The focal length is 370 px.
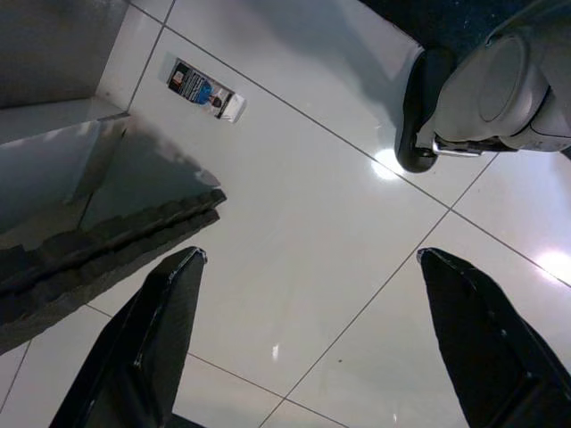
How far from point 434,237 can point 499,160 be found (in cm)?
17.5

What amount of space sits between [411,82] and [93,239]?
1.661 ft

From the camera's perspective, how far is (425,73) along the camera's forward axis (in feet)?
1.838

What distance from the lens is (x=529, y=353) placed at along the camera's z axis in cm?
6.7

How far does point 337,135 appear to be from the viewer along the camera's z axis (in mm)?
615

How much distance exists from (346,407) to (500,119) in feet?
2.713

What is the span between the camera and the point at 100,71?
0.571 metres

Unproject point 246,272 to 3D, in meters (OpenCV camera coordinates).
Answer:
(-0.092, 0.117, 0.722)

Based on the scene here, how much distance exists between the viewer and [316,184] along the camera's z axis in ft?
2.124

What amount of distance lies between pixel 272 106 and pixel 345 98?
0.121 meters

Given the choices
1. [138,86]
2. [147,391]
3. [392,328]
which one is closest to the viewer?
[147,391]

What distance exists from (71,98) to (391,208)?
550 millimetres

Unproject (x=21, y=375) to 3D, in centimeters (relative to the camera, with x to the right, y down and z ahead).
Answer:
(-65.4, 39.1, 85.9)

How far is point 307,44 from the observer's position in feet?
1.846

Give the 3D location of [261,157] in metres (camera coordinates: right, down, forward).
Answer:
(-0.054, -0.098, 0.630)

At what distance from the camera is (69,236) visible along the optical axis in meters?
0.279

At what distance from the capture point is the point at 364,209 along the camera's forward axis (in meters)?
0.665

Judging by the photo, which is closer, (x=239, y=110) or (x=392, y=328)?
(x=239, y=110)

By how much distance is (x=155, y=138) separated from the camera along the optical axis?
0.621 m

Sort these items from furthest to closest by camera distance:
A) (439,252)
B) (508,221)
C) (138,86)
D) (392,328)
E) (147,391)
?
(392,328) > (508,221) > (138,86) > (439,252) > (147,391)

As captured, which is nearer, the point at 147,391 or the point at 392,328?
the point at 147,391

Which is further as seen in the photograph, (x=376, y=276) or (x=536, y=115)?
(x=376, y=276)

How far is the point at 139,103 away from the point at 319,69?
0.304 m
